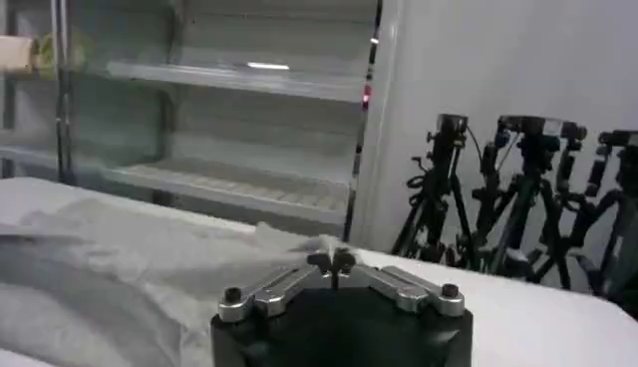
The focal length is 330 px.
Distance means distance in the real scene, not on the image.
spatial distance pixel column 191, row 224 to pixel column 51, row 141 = 1.39 m
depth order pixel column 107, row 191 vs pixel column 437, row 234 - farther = pixel column 107, row 191
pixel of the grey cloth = column 121, row 249
